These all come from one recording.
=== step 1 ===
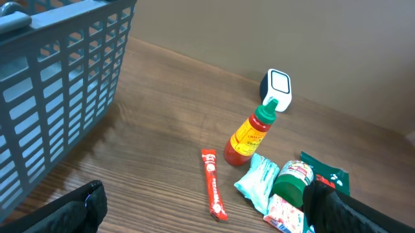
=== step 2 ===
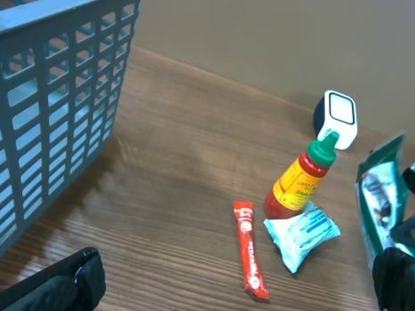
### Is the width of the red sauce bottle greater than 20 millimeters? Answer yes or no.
Yes

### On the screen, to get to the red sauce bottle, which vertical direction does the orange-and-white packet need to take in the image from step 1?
Up

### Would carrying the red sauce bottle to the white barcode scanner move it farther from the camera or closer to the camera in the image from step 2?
Farther

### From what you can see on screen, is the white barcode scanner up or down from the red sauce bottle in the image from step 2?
Up

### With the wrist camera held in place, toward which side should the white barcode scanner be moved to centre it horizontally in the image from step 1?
Left

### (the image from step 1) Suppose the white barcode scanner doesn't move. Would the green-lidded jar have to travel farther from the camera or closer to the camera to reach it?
Farther

